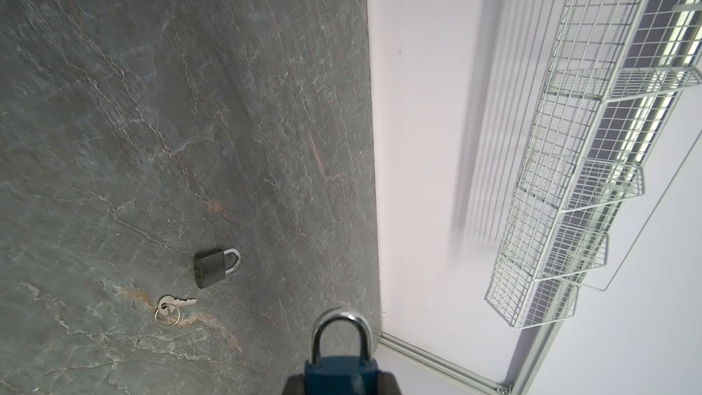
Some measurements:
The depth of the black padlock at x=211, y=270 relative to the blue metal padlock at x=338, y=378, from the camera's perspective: farther.
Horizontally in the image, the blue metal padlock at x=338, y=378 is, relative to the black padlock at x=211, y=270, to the right.
